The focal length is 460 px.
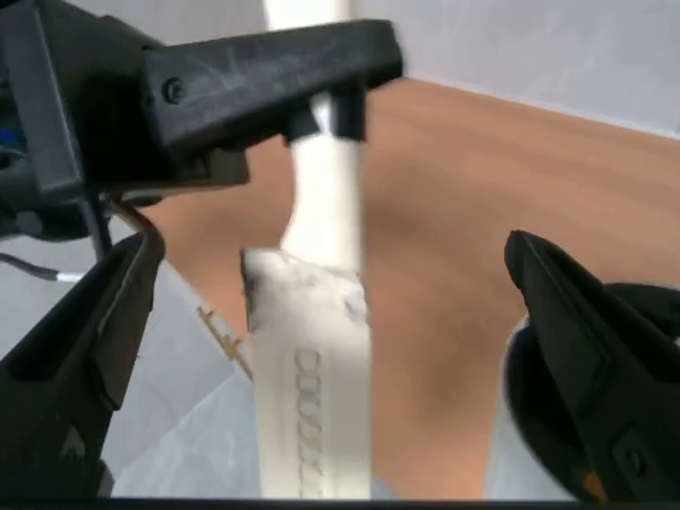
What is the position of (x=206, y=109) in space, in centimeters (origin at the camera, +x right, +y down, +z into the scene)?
(-4.0, -4.3, 13.6)

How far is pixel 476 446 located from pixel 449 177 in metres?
0.427

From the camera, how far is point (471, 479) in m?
0.428

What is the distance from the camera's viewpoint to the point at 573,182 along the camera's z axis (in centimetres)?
68.1

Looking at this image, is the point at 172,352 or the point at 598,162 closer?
the point at 598,162

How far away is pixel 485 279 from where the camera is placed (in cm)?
58.7

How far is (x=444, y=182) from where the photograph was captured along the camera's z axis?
2.428 ft

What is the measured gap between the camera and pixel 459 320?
1.810 ft

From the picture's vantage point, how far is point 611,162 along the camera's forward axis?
2.276 ft

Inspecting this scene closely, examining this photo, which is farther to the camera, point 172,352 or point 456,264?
point 172,352

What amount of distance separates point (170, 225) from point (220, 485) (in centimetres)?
87.0

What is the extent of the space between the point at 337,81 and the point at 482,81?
790 mm

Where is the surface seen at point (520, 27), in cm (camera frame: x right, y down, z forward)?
(27.2, -34.5, 72.5)

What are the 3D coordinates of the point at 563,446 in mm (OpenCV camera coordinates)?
(112, 97, 243)

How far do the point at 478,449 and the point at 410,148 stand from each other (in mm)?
533

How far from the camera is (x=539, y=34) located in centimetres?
71.2

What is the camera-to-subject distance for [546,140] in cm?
76.1

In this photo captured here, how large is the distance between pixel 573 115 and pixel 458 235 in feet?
1.070

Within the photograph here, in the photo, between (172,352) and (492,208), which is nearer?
(492,208)

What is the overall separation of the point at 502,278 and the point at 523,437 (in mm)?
355

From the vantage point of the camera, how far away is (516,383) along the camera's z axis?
0.861 ft
